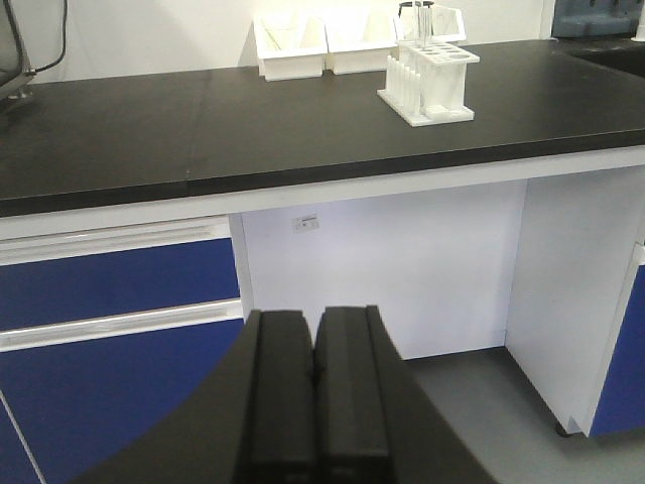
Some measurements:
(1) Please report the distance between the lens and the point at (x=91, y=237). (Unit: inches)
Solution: 27.4 in
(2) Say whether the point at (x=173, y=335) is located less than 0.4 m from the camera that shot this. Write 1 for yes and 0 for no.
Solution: 0
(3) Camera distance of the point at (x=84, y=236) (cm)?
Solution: 69.6 cm
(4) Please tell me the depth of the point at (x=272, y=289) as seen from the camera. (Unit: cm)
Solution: 123.2 cm
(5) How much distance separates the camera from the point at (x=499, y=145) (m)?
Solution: 0.686 m
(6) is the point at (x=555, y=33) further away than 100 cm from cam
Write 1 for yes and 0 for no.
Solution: 1
